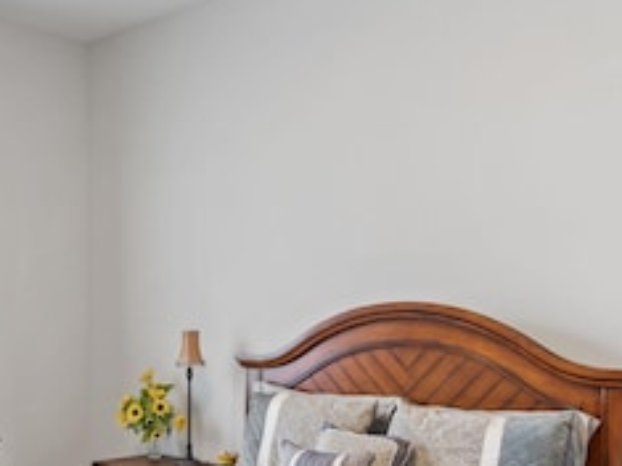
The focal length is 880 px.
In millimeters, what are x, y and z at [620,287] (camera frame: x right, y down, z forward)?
(979, 191, 3046)

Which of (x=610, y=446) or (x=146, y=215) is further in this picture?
(x=146, y=215)

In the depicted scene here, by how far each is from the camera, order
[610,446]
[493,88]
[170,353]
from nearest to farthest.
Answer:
[610,446] < [493,88] < [170,353]

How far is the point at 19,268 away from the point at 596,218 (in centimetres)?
272

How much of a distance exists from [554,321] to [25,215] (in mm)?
2642

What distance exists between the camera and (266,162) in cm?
404

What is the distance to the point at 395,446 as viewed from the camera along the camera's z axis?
281 centimetres

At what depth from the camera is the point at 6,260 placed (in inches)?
169

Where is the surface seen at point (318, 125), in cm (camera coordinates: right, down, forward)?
(1, -44, 386)

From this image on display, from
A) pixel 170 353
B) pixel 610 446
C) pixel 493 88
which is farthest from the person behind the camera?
pixel 170 353

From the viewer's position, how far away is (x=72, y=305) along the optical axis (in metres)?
4.62

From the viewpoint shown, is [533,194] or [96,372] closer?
[533,194]

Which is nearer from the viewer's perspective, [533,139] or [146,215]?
[533,139]

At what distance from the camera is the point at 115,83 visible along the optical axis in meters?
4.71

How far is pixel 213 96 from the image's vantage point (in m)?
4.27

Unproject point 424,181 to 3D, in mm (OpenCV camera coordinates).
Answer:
(415, -184, 3536)

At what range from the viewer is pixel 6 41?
4.43 metres

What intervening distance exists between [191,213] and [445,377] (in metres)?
1.62

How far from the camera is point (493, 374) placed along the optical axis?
10.2 feet

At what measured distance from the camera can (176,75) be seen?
14.5 feet

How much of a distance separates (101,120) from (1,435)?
1.78 metres

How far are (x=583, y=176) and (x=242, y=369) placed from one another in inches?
64.3

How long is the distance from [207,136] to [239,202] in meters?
0.40
